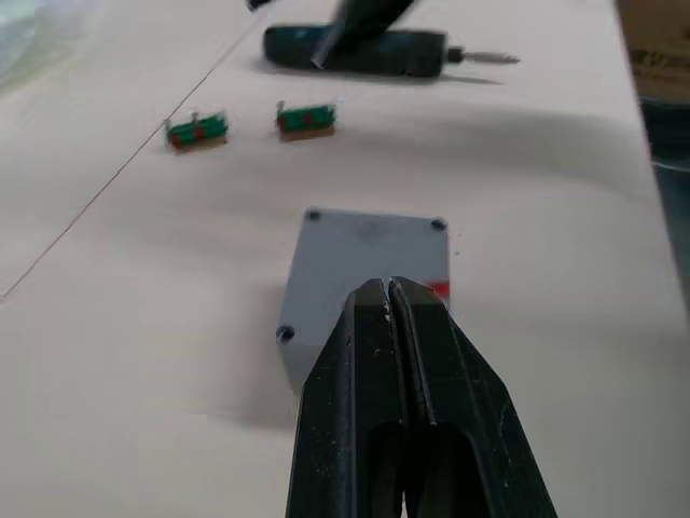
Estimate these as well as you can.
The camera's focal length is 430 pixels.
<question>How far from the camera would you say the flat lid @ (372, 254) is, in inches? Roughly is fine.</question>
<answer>8 inches.</answer>
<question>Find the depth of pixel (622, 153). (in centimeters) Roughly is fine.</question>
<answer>34 centimeters.</answer>
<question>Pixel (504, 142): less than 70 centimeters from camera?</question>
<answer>Yes.</answer>
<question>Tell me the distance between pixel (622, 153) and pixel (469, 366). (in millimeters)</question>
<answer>356 millimeters.</answer>
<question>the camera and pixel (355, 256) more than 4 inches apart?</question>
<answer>Yes.</answer>
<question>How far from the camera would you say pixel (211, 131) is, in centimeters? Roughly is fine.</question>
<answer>34 centimeters.</answer>
